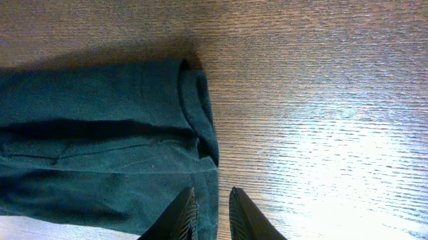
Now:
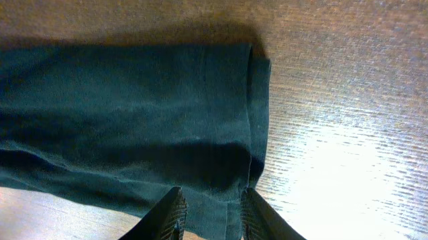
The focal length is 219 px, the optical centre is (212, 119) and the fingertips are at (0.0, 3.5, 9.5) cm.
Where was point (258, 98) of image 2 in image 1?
[192, 107]
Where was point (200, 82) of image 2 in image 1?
[138, 96]
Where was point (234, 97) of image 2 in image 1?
[170, 107]
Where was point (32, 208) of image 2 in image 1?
[17, 235]
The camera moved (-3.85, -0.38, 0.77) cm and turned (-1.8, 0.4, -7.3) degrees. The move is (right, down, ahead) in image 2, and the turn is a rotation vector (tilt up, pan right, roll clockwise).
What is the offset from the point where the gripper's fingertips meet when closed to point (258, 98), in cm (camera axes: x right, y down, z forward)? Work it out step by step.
Same point in image 1: (192, 107)
Lens distortion: small
Without the rotation = (192, 107) rotated by (1.8, -0.4, 7.3) degrees = (193, 98)
Parallax in x = 193 - 258 = -65 px
Pixels from centre = 193 - 212 = -19 px
Depth = (focal length * move right - pixels from centre * move ahead) / parallax = (219 * (-3.85) - (-19) * 0.77) / (-65) = (-843.15 - (-14.63)) / (-65) = -828.52 / (-65) = 12.7 cm
Right of the camera = (x - centre x) * depth / focal length = (258 - 212) * 12.7 / 219 = 2.7 cm
Down from the camera = (y - centre y) * depth / focal length = (98 - 119) * 12.7 / 219 = -1.2 cm
From the fingertips = (right, down, depth) - fingertips = (2.7, -1.2, 12.7) - (0.0, 3.5, 9.5) = (2.7, -4.7, 3.2) cm
Would the fingertips close on that exact spot? no
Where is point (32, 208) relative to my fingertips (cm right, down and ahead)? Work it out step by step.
Same point in image 1: (17, 235)
Lens distortion: small
Without the rotation = (17, 235) rotated by (1.8, -0.4, 7.3) degrees = (4, 202)
Parallax in x = 4 - 32 = -28 px
Pixels from centre = 4 - 212 = -208 px
Depth = (focal length * move right - pixels from centre * move ahead) / parallax = (219 * (-3.85) - (-208) * 0.77) / (-28) = (-843.15 - (-160.16)) / (-28) = -682.99 / (-28) = 24.4 cm
Right of the camera ≈ -20.3 cm
Down from the camera ≈ 10.1 cm
From the fingertips = (right, down, depth) - fingertips = (-20.3, 10.1, 24.4) - (0.0, 3.5, 9.5) = (-20.3, 6.6, 14.9) cm
Would the fingertips close on that exact spot? no
